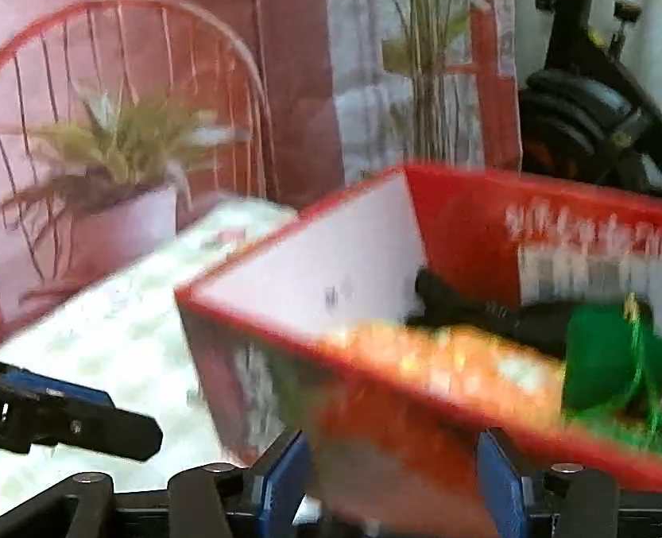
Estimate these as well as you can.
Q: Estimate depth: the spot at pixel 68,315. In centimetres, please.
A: about 57.7 centimetres
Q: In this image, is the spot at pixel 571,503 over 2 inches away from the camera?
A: yes
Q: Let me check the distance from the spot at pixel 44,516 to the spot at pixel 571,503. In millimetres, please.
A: about 79 millimetres
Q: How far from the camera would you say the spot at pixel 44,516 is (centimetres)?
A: about 7.7 centimetres
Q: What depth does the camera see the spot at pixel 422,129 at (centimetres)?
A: about 94.7 centimetres
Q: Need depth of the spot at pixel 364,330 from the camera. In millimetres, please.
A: about 362 millimetres
